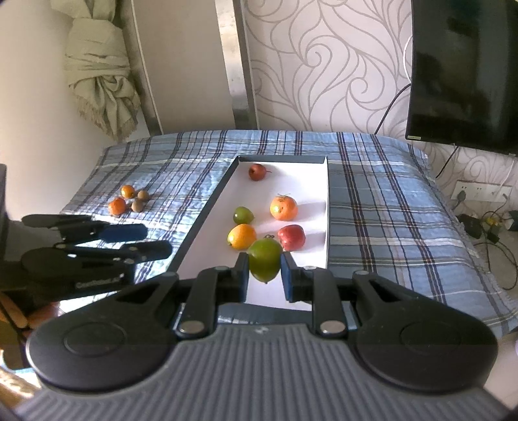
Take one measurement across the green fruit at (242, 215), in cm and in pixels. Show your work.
True span ≈ 2.9 cm
Endpoints: (233, 215), (253, 215)
Apparent span = 253 - 233 = 20 px
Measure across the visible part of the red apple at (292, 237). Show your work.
True span ≈ 3.3 cm
Endpoints: (288, 225), (296, 250)
Apparent span = √((296 - 288)² + (250 - 225)²) = 26 px
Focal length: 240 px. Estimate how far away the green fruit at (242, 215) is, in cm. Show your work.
Depth = focal length · true span / apparent span = 240 · 2.9 / 20 = 34.8 cm
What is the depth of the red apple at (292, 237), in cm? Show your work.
Depth = focal length · true span / apparent span = 240 · 3.3 / 26 = 30.5 cm
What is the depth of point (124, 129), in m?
0.70
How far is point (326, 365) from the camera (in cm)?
4.2
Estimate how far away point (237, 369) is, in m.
0.04
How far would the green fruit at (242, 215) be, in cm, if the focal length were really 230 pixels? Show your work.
Depth = focal length · true span / apparent span = 230 · 2.9 / 20 = 33.4 cm
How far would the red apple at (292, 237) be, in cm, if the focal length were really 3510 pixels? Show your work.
Depth = focal length · true span / apparent span = 3510 · 3.3 / 26 = 445.5 cm
